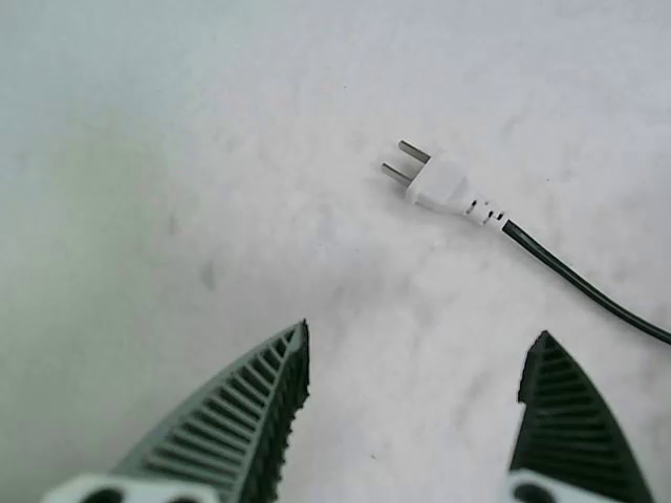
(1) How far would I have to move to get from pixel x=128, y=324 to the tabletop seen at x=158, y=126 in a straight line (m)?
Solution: 0.075
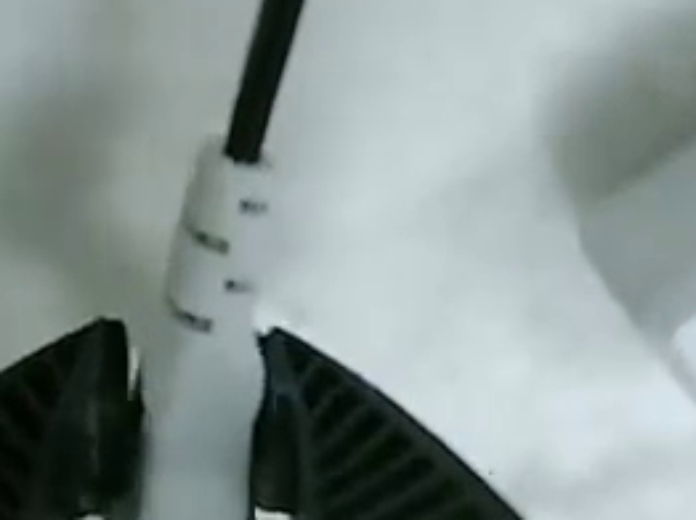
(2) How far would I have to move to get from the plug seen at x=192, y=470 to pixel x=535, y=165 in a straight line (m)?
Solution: 0.047
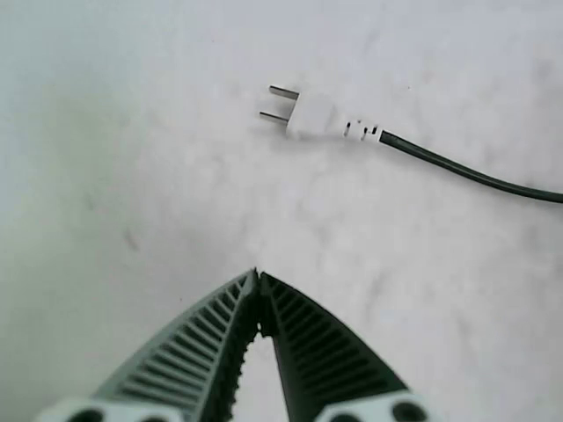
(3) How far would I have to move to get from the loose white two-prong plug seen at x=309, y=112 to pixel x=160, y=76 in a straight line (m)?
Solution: 0.066
